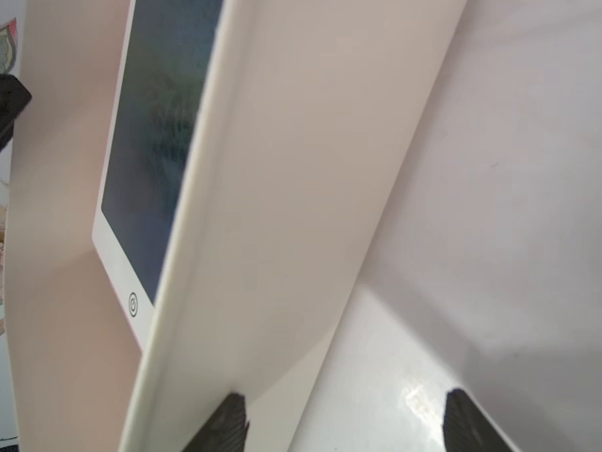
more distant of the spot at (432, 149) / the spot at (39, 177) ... spot at (39, 177)
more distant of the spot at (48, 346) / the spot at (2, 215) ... spot at (2, 215)
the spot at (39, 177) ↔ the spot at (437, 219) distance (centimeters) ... 27.1
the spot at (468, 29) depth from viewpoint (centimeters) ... 9.6
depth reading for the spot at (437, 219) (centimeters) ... 10.3
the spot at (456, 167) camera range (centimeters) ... 9.8
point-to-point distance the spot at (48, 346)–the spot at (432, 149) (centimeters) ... 27.2
